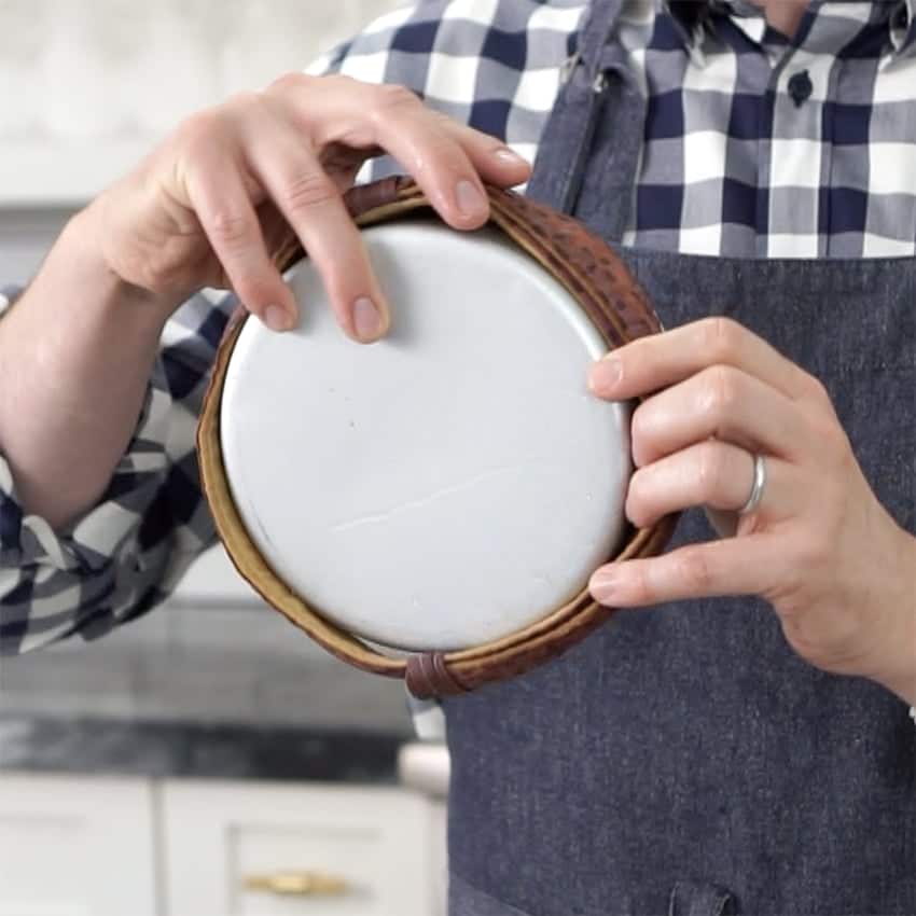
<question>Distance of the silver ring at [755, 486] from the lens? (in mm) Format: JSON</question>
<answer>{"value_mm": 766}</answer>
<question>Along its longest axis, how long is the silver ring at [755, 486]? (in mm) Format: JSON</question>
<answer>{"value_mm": 21}</answer>
